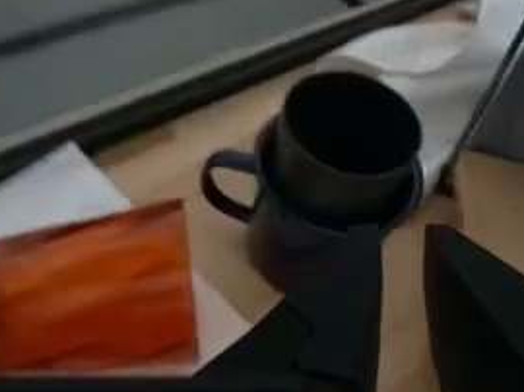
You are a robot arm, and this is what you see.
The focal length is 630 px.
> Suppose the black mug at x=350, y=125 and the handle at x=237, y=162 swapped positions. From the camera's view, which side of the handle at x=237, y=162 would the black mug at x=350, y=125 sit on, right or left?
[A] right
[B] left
[B] left
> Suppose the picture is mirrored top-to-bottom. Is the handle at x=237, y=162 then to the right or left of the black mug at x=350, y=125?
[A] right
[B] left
[B] left
